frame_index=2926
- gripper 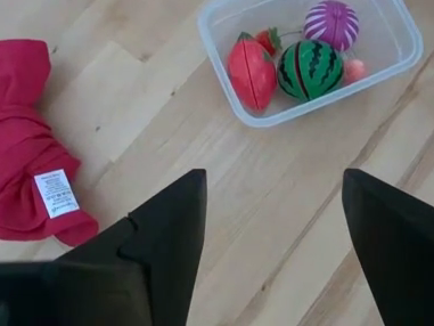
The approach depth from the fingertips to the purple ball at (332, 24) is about 27.5 cm.
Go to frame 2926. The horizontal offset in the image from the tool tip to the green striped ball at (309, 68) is 4.7 cm right.
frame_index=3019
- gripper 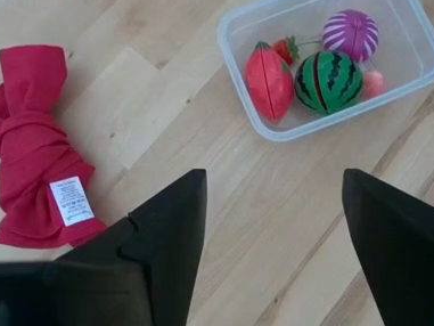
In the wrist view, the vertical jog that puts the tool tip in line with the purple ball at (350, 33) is 1.7 cm up.
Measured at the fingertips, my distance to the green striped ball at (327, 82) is 23.2 cm.
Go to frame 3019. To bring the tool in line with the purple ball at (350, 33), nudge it right.
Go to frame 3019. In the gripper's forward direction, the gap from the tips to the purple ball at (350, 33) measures 26.5 cm.
